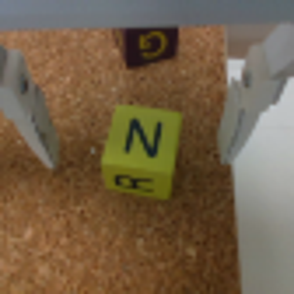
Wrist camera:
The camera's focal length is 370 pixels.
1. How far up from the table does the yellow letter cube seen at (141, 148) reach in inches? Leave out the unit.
1.4
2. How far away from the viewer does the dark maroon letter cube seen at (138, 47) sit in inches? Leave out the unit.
9.0
